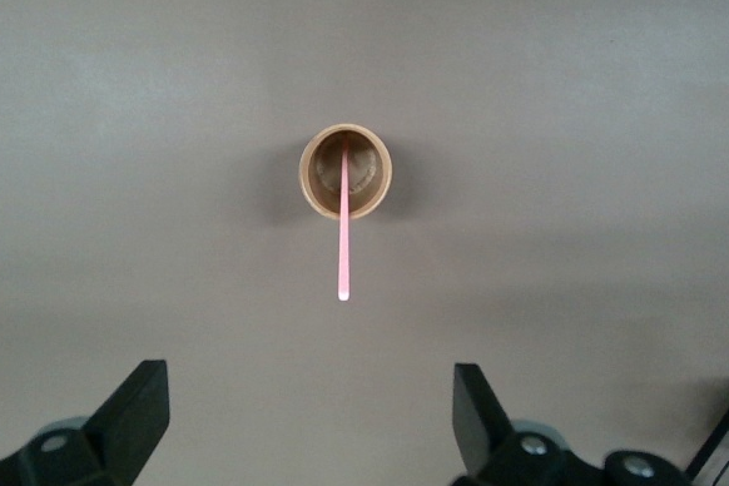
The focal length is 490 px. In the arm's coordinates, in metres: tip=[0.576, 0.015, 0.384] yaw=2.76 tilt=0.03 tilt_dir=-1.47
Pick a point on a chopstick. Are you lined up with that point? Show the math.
Chopstick: pixel (345, 239)
Going straight down, the gripper lands at: (339, 220)
Gap right in the picture ~ 0.008 m
Gap up in the picture ~ 0.005 m (measured parallel to the ground, though from here the point appears below the landing spot)
Picture right, in the arm's axes = (cos(yaw), sin(yaw)) = (cos(2.76), sin(2.76)) = (-0.928, 0.372)
Picture up, in the arm's axes = (-sin(yaw), cos(yaw)) = (-0.372, -0.928)
Move = gap right * picture right + gap up * picture up = 0.008 * (-0.928, 0.372) + 0.005 * (-0.372, -0.928) = (-0.009, -0.002) m
Goal = tip + move = (0.576, 0.015) + (-0.009, -0.002) = (0.567, 0.013) m
Length of the move = sqrt((-0.009)**2 + (-0.002)**2) = 0.009 m
Lined up (within 0.02 m)? 0.009 < 0.02, so yes
